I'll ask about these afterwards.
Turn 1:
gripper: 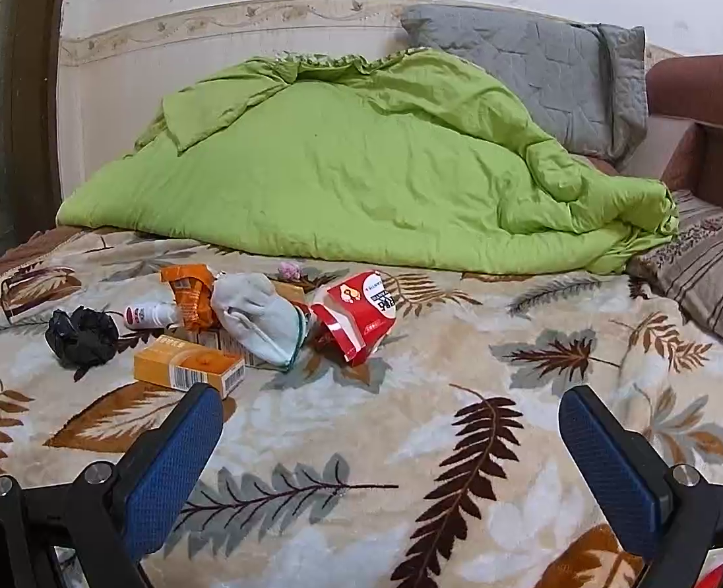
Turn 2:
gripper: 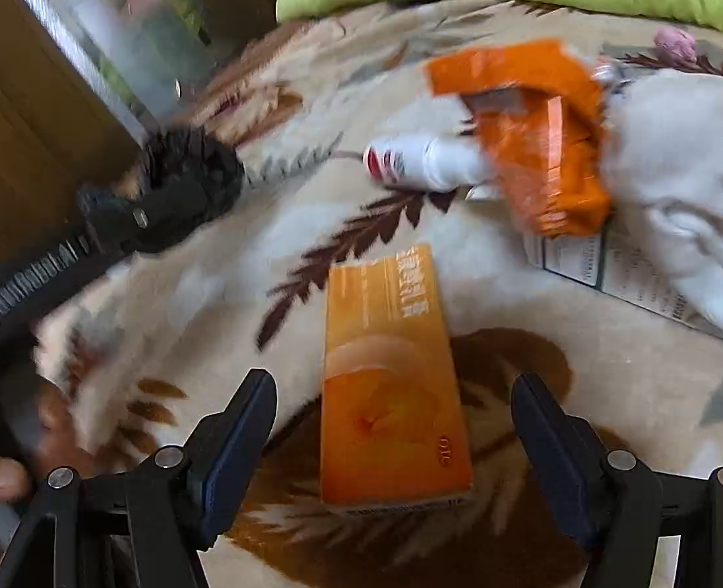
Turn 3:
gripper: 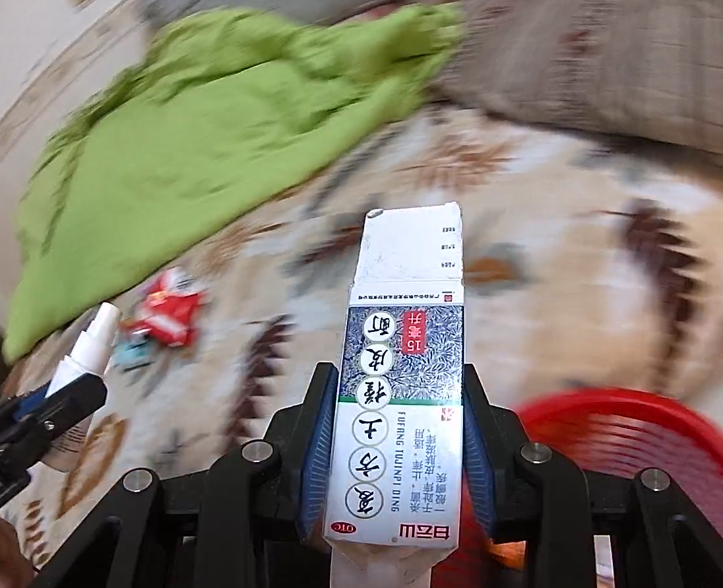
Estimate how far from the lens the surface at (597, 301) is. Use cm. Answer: Estimated at 25.5 cm.
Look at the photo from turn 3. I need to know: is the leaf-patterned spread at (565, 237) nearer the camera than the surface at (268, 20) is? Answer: Yes.
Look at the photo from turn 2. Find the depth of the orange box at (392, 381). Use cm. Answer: It's roughly 13.8 cm from the lens.
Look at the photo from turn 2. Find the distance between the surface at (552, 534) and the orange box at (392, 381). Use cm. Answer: Close to 7.7 cm.
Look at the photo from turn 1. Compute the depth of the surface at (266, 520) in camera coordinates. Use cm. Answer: About 22.7 cm from the camera.
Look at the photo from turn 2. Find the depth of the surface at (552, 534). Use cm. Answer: About 10.2 cm.
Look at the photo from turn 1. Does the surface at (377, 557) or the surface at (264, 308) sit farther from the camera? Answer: It's the surface at (264, 308).
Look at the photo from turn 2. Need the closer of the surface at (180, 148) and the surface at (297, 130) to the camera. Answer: The surface at (180, 148), I think.
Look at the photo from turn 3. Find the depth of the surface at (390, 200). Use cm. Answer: I'd say 48.8 cm.
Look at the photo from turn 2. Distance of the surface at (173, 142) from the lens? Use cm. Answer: That's 18.4 cm.
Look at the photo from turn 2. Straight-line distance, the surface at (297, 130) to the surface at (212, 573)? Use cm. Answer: That's roughly 32.8 cm.
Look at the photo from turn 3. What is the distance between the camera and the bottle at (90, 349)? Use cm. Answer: Roughly 17.0 cm.
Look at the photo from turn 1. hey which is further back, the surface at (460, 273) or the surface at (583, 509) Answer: The surface at (460, 273).
